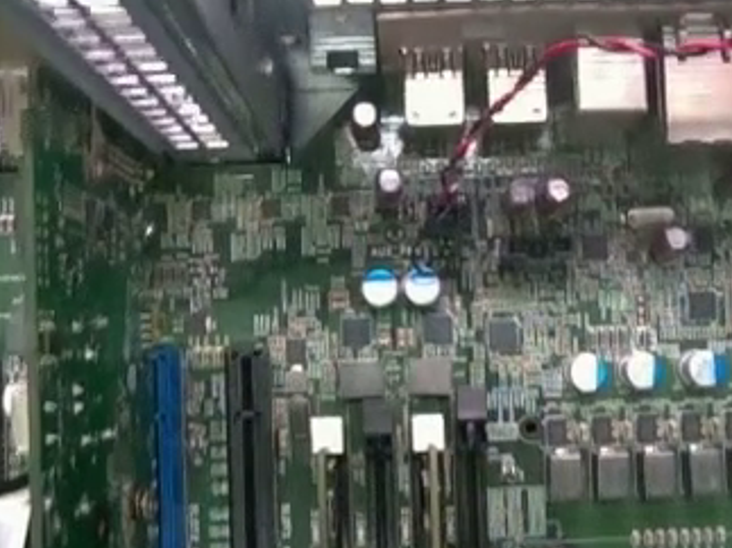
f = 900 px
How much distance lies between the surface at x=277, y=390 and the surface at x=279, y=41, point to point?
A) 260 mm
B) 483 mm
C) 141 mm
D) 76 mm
D

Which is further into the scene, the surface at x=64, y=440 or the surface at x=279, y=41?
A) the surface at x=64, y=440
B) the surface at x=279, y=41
B

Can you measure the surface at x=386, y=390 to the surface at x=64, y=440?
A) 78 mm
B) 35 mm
A

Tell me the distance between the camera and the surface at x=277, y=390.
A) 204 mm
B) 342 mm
A

